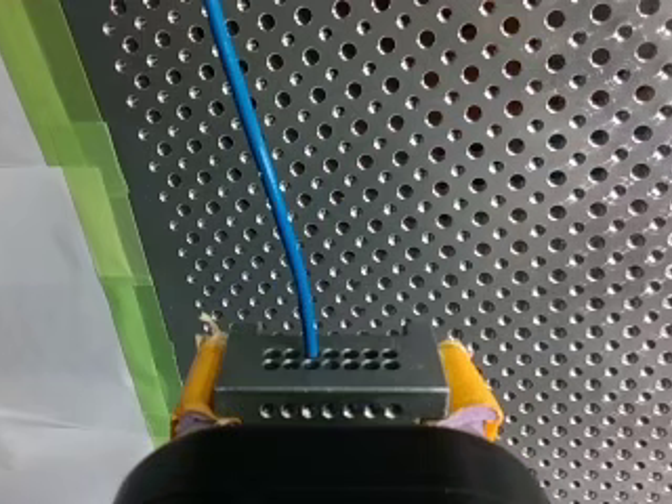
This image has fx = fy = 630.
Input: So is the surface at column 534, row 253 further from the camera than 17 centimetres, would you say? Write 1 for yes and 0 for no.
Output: 1
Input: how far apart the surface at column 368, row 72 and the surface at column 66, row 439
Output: about 42.4 centimetres
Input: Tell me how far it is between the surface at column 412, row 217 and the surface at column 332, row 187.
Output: about 5.0 centimetres
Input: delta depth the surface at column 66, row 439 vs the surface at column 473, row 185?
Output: about 19.4 centimetres
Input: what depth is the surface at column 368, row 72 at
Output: about 33.7 centimetres
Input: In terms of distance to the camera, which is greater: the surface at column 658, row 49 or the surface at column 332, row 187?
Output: the surface at column 332, row 187
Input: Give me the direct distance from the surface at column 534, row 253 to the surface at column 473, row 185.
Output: about 5.3 centimetres
